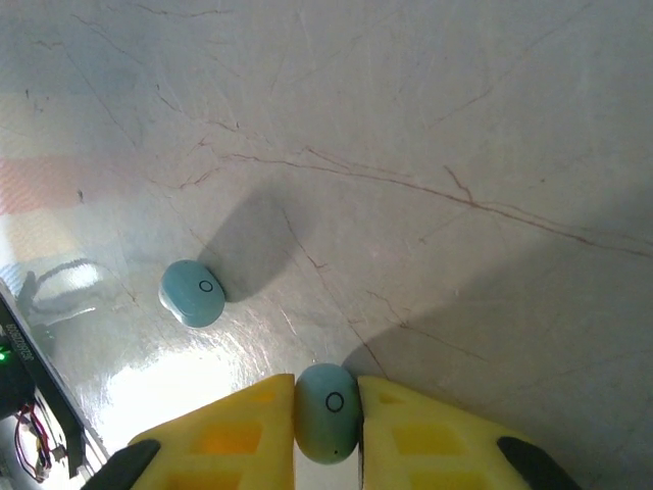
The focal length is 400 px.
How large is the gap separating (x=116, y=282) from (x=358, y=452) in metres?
0.131

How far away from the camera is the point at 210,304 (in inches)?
4.55

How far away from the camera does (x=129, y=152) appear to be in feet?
0.458

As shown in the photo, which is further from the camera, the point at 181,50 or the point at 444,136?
the point at 181,50

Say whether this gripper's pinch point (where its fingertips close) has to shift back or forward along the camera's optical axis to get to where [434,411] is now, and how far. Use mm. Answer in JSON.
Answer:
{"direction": "back", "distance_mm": 20}

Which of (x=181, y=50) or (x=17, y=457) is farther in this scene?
(x=17, y=457)

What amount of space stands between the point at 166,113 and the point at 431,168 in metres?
0.085

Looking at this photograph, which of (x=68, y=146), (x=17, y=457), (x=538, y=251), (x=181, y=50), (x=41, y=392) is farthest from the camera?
(x=17, y=457)

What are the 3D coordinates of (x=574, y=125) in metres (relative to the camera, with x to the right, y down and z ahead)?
(0.035, -0.017, 0.055)

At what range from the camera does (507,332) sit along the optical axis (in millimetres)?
69

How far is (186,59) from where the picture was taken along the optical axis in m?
0.107

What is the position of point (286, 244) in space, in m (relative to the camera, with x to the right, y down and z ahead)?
(-0.009, 0.000, 0.099)

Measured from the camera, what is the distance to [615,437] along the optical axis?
0.062 m

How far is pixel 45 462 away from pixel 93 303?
238 mm

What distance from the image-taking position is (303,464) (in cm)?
11.8

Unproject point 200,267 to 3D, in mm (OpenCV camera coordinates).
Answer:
(-36, 6, 120)

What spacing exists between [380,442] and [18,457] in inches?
18.46

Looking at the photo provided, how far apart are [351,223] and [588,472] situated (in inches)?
2.36

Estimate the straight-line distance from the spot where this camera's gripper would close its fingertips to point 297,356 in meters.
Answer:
0.018

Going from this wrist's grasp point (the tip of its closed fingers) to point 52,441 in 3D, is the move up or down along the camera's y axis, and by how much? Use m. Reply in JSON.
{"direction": "down", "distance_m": 0.118}

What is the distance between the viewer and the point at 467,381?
0.250 ft

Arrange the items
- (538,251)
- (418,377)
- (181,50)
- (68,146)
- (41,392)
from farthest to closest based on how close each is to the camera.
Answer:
(41,392), (68,146), (181,50), (418,377), (538,251)

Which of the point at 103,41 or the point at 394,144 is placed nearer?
the point at 394,144

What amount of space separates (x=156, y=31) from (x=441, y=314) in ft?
0.352

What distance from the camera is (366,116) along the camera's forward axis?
0.250ft

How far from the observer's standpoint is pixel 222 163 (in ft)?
0.352

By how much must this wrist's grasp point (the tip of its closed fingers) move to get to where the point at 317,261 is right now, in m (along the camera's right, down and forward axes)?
(-0.002, -0.031, 0.001)
